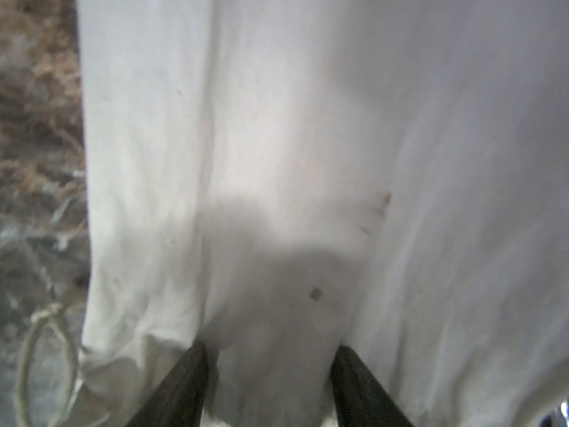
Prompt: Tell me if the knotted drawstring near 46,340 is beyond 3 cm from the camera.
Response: yes

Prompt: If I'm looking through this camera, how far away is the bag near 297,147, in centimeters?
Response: approximately 8.9 cm

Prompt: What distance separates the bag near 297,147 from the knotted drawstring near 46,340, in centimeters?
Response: approximately 12.1 cm

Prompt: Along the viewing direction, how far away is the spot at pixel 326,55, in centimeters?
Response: approximately 8.6 cm

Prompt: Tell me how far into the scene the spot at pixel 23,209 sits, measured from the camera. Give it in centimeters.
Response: approximately 8.4 cm

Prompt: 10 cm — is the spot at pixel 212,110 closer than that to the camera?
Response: yes

